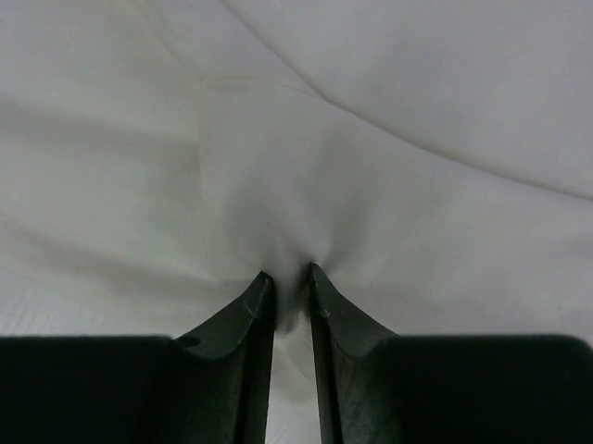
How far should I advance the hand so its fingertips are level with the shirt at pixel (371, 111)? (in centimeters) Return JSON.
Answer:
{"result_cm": 4.3}
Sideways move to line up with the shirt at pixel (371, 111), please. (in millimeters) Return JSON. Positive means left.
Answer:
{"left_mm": -32}
